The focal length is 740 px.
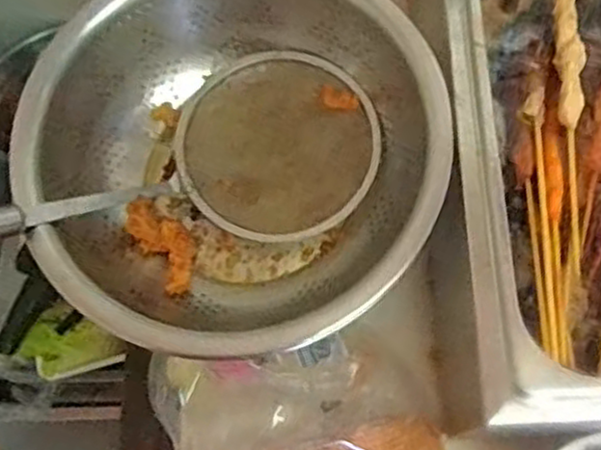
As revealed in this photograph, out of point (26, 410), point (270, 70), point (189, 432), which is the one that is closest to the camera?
point (189, 432)

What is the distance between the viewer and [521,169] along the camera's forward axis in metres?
0.494

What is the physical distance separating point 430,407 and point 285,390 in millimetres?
111

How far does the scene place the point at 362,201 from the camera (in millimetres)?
508

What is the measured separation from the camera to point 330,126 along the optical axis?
1.735 feet

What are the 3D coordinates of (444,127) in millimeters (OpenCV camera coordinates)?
(88, -59, 446)

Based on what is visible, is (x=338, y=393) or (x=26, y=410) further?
(x=26, y=410)

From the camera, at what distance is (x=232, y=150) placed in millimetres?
532

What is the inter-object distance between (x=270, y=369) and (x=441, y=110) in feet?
0.704

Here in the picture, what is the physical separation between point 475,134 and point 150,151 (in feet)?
0.792

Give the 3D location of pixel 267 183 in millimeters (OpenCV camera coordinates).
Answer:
(-22, -29, 529)

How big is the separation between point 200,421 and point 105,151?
198 millimetres

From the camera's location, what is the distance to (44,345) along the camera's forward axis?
0.728m

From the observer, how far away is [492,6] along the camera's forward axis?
535 mm

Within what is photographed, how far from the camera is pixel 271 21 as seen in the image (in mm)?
531

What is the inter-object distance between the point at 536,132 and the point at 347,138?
0.131 metres

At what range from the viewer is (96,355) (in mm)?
738

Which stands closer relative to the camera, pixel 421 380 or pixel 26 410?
pixel 421 380

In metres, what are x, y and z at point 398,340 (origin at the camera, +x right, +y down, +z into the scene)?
(0.076, 0.089, 0.560)

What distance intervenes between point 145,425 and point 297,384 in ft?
0.434

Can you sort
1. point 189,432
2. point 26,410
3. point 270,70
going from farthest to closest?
point 26,410 → point 270,70 → point 189,432

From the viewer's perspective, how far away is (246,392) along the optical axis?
1.653 feet
